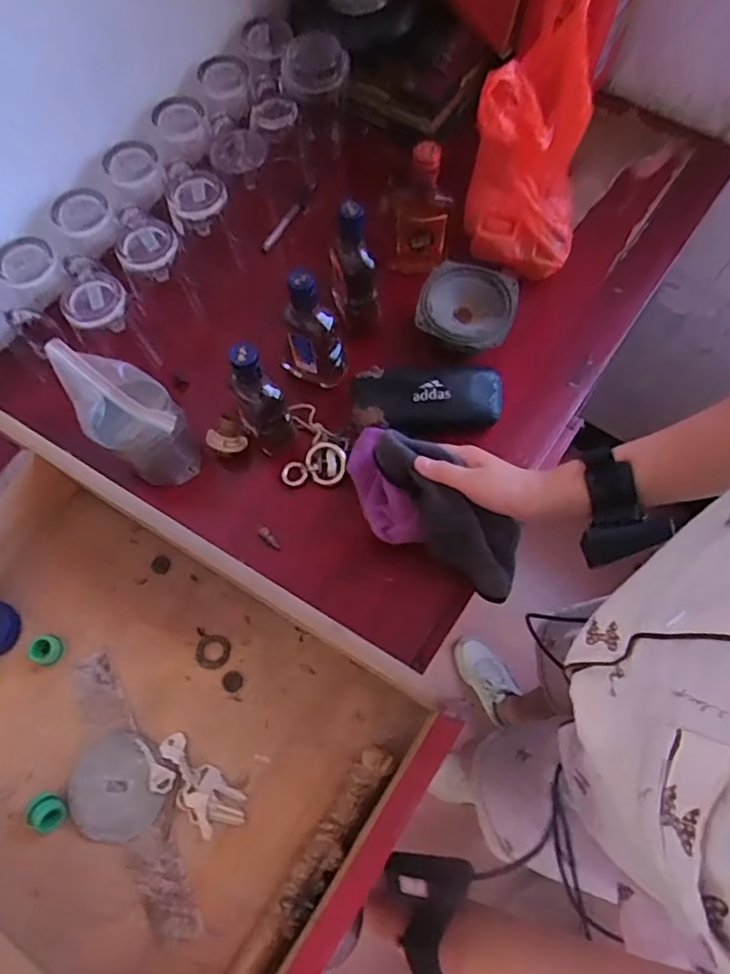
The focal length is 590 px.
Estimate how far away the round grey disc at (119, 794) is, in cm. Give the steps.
Edge pixels: (119, 729), (119, 846)
Actual span ≈ 10.3 cm
Span in the image = 846 − 729 = 117 px
Depth = focal length × actual span / span in the image = 590 × 10.3 / 117 = 51.9 cm
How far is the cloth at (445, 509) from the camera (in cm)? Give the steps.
Edge pixels: (379, 438), (513, 580)
Actual span ≈ 18.6 cm
Span in the image = √((513 − 379)² + (580 − 438)²) = 195 px
Depth = focal length × actual span / span in the image = 590 × 18.6 / 195 = 56.3 cm
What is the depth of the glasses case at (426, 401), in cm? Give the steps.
Edge pixels: (351, 404), (503, 400)
Actual span ≈ 16.5 cm
Span in the image = √((503 − 351)² + (404 − 400)²) = 152 px
Depth = focal length × actual span / span in the image = 590 × 16.5 / 152 = 64.0 cm
